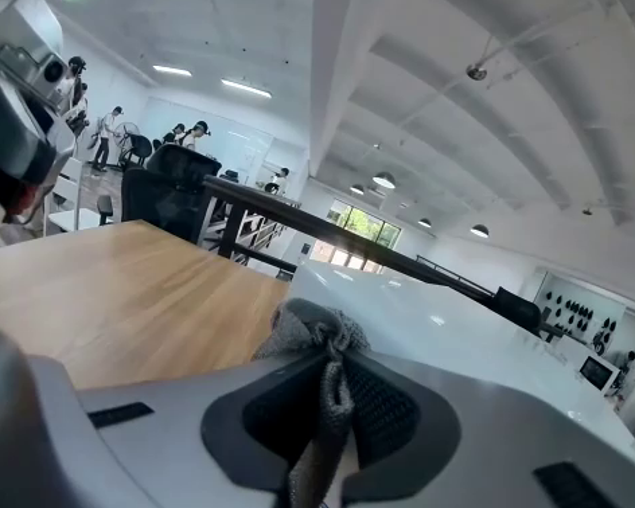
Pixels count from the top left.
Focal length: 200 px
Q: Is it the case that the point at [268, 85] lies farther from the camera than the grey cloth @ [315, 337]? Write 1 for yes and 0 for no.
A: 1
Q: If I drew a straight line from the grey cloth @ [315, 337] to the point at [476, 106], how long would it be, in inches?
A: ~166.3 inches
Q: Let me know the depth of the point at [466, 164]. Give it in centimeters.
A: ~381.3 centimeters
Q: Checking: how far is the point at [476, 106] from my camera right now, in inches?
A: ~90.7 inches
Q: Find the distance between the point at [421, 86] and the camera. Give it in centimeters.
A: ~252.5 centimeters
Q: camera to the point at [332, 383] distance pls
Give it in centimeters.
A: ~9.2 centimeters
